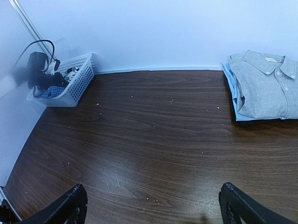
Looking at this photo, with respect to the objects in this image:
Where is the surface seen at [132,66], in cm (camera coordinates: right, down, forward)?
(-7.7, -18.4, 64.2)

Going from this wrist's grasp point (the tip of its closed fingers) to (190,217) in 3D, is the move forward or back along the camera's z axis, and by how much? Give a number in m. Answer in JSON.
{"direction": "forward", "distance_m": 0.172}

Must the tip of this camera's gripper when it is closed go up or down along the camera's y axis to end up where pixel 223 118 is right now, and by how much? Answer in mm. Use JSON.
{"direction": "up", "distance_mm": 35}

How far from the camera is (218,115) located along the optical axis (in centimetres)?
39.0

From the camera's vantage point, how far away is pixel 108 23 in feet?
1.655

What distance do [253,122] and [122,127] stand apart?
0.364 metres

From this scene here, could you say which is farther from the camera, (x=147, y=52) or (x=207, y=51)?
(x=147, y=52)

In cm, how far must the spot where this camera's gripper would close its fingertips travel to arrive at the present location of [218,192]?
25.8

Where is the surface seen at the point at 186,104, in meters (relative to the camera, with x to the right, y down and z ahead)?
(0.099, -0.019, 0.444)

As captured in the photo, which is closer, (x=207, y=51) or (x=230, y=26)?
(x=230, y=26)

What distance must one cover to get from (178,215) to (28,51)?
927 mm

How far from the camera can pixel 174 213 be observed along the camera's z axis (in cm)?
27.9

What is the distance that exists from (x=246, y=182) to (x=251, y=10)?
17.39 inches

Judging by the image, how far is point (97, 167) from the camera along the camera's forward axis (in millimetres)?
401

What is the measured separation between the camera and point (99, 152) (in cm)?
42.9

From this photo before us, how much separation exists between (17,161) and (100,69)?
0.603 metres

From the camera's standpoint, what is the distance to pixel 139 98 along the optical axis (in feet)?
1.688

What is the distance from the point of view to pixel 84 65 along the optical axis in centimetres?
58.0

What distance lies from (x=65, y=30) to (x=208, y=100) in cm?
65.2

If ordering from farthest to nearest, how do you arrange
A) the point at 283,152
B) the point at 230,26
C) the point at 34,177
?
the point at 34,177, the point at 230,26, the point at 283,152

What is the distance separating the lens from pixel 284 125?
30.5 cm

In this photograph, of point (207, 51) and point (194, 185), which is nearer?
point (194, 185)

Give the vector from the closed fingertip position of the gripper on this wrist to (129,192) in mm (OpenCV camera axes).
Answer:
(-52, 134, 242)

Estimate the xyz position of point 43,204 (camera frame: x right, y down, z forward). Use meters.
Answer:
(-0.345, 0.297, 0.362)

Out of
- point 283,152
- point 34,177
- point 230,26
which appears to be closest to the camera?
point 283,152

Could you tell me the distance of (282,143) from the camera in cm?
28.3

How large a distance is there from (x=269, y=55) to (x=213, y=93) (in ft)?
0.721
